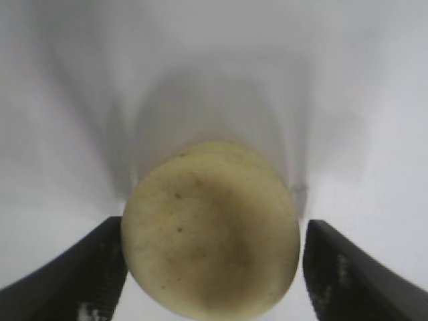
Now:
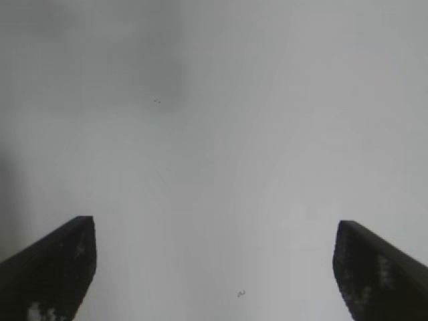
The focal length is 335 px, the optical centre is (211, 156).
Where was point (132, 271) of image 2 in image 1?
[22, 125]
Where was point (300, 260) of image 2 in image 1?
out of view
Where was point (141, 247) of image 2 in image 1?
[35, 69]
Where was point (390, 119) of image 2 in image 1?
out of view
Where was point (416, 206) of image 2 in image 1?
out of view
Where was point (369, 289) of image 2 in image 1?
on the gripper
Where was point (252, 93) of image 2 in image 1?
out of view
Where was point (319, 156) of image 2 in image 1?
out of view
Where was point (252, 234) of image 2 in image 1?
[321, 45]
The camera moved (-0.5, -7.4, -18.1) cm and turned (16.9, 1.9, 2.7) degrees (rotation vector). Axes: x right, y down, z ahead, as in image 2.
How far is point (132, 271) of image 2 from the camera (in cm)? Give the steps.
In image 1: (22, 125)
Lens distortion: small
Corrected for the turn = (22, 125) rotated by (-16.9, -1.9, -2.7) degrees = (4, 235)
Disparity in x = 4 - 132 = -128 px
Pixels from centre = 4 - 211 = -207 px
Depth = (focal length * move right - pixels from centre * move ahead) / disparity = (335 * (-0.5) - (-207) * (-18.1)) / (-128) = (-167.5 - 3746.7) / (-128) = -3914.2 / (-128) = 30.6 cm
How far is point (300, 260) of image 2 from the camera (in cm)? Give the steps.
In image 1: out of view, so can't triangulate
Estimated depth: about 30.5 cm
